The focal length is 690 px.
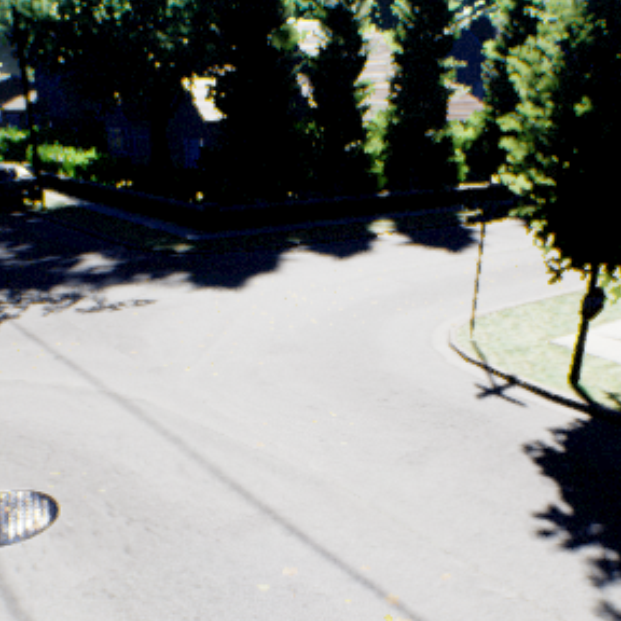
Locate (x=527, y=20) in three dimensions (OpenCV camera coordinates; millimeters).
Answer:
(9879, -12766, 34198)

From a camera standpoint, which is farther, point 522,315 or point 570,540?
point 522,315

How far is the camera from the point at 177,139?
4348 centimetres

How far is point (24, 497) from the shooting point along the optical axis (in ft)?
24.8

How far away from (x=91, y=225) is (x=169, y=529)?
2030 cm

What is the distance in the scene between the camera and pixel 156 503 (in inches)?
295

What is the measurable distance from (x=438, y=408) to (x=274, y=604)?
5.05 m

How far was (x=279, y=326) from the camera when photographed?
14.1 m

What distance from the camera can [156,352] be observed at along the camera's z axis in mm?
12472

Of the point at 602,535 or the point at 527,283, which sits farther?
the point at 527,283

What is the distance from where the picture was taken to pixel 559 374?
1139cm

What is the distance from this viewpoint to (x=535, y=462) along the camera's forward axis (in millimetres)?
8568

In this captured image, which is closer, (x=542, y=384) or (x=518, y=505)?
(x=518, y=505)

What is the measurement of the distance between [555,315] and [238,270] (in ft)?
27.5

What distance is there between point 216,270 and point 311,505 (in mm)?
12239

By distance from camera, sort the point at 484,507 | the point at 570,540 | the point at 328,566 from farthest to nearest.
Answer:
the point at 484,507 > the point at 570,540 > the point at 328,566

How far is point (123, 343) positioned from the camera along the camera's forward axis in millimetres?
12938

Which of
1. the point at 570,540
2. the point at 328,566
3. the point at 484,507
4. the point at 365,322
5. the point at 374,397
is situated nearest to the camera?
the point at 328,566

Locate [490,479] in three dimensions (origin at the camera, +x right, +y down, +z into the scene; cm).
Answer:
(218, 207, 811)

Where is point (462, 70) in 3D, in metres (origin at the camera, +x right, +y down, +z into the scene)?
(13.59, -20.66, 66.21)

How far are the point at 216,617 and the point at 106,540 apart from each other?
5.75 feet

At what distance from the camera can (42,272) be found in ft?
60.8

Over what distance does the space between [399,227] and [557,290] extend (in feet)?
30.2
